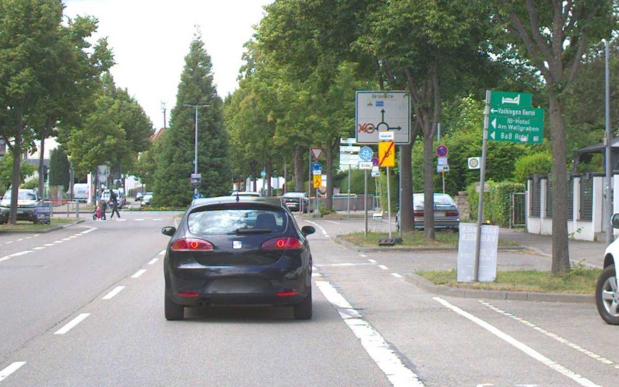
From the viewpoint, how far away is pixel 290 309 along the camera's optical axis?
19205mm

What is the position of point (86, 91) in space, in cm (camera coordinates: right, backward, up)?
(-918, -6984, 416)

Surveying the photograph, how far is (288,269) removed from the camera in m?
18.9

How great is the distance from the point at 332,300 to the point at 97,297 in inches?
142

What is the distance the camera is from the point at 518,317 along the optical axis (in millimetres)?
20420

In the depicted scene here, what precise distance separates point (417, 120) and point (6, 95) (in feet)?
75.7

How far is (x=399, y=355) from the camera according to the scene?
1568cm

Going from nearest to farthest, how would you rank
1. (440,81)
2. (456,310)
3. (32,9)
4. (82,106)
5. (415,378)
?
(415,378) < (456,310) < (440,81) < (32,9) < (82,106)

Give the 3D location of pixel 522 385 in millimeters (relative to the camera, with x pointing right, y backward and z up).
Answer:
(1665, -13285, -1488)

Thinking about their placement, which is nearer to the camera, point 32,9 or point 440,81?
point 440,81

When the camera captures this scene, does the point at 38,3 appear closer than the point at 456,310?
No

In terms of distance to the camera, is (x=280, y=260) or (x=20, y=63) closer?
(x=280, y=260)

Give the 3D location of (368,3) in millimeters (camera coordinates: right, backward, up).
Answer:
(1486, -42877, 4743)

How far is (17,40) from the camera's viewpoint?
68.8 m

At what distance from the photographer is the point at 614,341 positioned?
1721 centimetres

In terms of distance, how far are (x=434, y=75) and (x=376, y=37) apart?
2.25 m

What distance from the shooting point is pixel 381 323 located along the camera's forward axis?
19.6m

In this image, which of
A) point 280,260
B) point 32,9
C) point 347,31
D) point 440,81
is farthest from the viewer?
point 32,9

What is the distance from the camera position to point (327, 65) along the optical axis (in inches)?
2041

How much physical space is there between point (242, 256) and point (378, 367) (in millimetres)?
4360

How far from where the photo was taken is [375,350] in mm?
16221

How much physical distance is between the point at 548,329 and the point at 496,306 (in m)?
3.79

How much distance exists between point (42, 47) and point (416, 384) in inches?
2181
